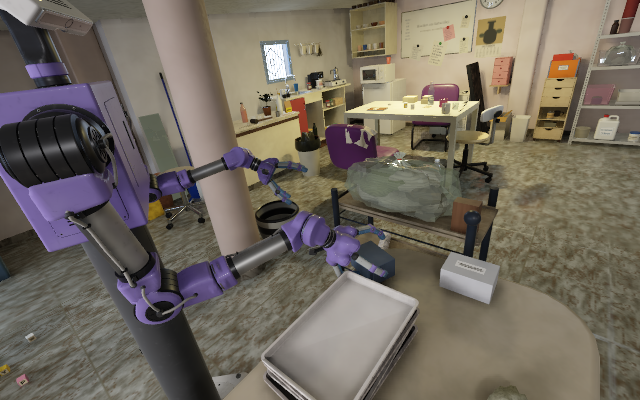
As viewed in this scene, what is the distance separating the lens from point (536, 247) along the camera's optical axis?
213.4 cm

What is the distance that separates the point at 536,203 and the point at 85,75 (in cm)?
457.6

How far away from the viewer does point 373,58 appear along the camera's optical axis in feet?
18.41

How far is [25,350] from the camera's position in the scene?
5.868 feet

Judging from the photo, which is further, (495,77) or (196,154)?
(495,77)

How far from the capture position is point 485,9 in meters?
4.25

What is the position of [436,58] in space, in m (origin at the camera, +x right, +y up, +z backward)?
(1.944, 2.361, -4.902)

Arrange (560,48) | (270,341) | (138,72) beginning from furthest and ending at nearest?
(560,48) > (138,72) > (270,341)

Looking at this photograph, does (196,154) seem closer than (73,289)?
Yes

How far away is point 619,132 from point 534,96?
1.11m

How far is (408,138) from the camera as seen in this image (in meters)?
4.95

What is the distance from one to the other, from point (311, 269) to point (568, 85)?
404.4 cm

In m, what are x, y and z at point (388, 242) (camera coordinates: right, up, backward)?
(0.376, -0.233, -1.614)

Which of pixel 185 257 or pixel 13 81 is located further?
pixel 13 81

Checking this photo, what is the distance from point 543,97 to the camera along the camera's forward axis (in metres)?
3.91

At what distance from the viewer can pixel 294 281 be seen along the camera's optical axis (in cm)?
208.4

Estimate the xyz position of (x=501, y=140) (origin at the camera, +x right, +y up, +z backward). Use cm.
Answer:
(268.2, 87.9, -434.2)

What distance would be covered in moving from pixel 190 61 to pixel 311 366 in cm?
153.8

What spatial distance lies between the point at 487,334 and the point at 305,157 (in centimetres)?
318.0

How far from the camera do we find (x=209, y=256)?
247.3 centimetres

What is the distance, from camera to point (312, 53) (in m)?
5.03

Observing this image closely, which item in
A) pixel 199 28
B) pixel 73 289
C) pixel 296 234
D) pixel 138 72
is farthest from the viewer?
pixel 138 72

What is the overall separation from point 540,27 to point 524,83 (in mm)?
694
